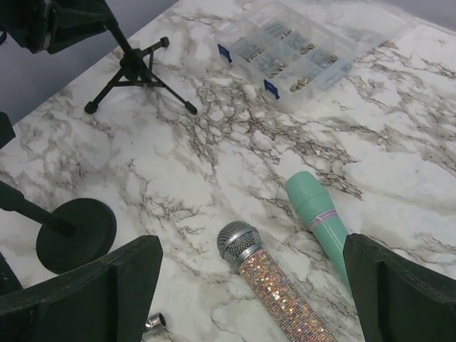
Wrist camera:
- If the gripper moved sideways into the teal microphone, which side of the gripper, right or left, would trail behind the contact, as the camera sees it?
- Left.
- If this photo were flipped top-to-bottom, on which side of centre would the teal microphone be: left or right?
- Right.
